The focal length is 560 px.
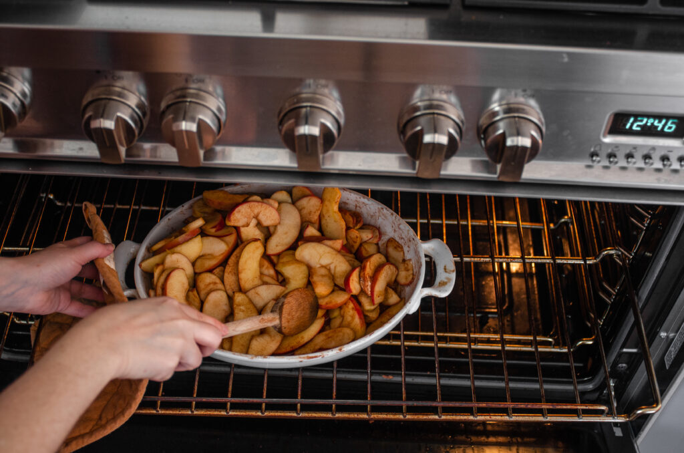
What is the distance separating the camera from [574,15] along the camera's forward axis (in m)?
0.62

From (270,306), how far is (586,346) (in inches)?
26.1

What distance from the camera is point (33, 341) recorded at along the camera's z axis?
3.17 ft

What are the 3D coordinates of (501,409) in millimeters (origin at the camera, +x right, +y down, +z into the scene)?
(340, 390, 1204)

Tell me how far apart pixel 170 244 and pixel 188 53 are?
0.50 metres

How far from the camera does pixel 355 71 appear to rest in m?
0.60

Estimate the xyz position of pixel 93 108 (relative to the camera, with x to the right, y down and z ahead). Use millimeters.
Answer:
(-277, -131, 629)

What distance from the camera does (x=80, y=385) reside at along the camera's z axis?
62 centimetres

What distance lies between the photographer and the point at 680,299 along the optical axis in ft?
2.91

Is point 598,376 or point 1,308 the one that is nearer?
point 1,308

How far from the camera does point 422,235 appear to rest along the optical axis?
1412 millimetres

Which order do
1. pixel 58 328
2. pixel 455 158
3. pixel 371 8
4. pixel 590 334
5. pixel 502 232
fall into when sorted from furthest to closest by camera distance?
pixel 502 232, pixel 590 334, pixel 58 328, pixel 455 158, pixel 371 8

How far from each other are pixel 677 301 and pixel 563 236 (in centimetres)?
43

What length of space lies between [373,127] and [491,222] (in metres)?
0.74

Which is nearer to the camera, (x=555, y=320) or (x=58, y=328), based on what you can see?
(x=58, y=328)

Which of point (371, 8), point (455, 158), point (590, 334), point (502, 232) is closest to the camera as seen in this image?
point (371, 8)

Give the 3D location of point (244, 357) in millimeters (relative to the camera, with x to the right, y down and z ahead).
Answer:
(-153, 204, 881)

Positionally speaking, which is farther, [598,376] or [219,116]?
[598,376]

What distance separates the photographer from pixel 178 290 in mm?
956

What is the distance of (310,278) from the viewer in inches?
40.1

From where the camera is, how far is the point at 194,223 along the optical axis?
3.36 ft

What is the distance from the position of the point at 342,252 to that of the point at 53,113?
545 millimetres

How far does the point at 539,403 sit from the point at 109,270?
2.48 ft
